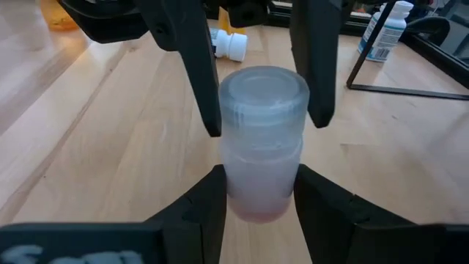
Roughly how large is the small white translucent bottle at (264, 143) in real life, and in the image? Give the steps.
Real span: about 6.7 cm
Edges: (264, 66), (264, 221)
Span in pixels = 221 - 66 = 155 px
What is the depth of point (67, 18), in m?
0.317
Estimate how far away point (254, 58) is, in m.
0.337
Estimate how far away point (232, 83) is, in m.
0.088
